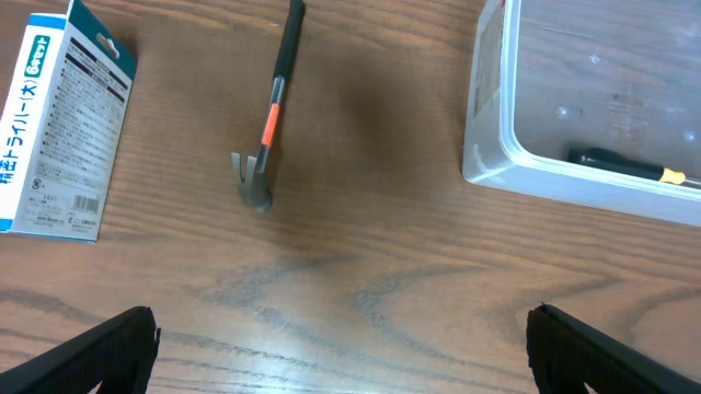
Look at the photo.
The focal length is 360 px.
So how far away from us is the black-and-yellow screwdriver at <597, 158> in this picture?
(A) 8.4 cm
(B) 30.2 cm
(C) 57.3 cm
(D) 16.0 cm
Answer: B
Side offset from my fingertips to the box at <64, 111>?
(A) 17.9 cm right
(B) 17.9 cm left
Answer: B
Would the gripper still be short of the box at <64, 111> after advancing 30 cm in the direction it points?
(A) No
(B) Yes
Answer: A
How far up or down in the gripper frame must the TCP shift to be aligned with the box at <64, 111>?
(A) 2.4 cm up
(B) 2.4 cm down
Answer: A
My fingers vs the black-and-yellow screwdriver at <597, 158>: how far apart, left to right?
(A) 21.0 cm right
(B) 21.0 cm left
Answer: A
